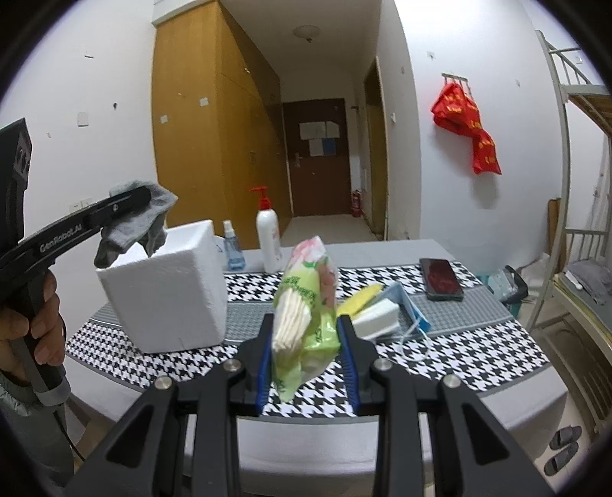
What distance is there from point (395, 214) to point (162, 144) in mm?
2015

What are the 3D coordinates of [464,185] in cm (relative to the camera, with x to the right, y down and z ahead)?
(103.1, -48.8, 122.1)

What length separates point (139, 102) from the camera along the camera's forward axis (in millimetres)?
1089

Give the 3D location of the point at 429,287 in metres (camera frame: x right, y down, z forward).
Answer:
(0.239, 0.052, 0.410)

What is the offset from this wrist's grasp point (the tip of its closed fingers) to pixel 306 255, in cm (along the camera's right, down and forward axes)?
(-0.1, -3.9, -1.3)

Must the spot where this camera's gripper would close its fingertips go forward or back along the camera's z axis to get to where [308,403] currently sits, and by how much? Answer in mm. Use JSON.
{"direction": "forward", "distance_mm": 108}

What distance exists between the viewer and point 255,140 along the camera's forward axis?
2104 millimetres

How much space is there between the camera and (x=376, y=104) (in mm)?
2264

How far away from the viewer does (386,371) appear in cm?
7.3

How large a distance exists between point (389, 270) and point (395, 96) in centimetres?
162.8

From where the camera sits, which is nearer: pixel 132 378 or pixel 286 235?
pixel 132 378

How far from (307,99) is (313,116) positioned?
0.333 m

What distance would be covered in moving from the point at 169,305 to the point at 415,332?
1.209 feet

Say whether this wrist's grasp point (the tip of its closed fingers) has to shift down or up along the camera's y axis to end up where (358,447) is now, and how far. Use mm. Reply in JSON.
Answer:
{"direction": "down", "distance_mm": 152}

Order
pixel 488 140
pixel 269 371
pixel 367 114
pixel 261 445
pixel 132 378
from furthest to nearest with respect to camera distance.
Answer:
pixel 367 114 → pixel 488 140 → pixel 132 378 → pixel 261 445 → pixel 269 371

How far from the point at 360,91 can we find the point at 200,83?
2336mm

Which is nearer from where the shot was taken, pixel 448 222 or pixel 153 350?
pixel 153 350

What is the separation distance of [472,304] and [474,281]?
3.65 inches

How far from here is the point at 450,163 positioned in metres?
1.180

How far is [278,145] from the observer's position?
310.5 centimetres

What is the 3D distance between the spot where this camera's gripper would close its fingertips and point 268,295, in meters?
0.349

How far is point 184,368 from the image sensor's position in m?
0.290

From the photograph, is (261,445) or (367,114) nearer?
(261,445)

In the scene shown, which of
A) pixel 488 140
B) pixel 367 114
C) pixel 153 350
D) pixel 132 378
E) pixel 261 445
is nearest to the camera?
pixel 261 445

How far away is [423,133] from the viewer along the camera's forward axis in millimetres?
1132

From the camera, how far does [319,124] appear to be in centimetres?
344.7

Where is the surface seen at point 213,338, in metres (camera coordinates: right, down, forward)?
(-0.143, 0.121, 0.327)
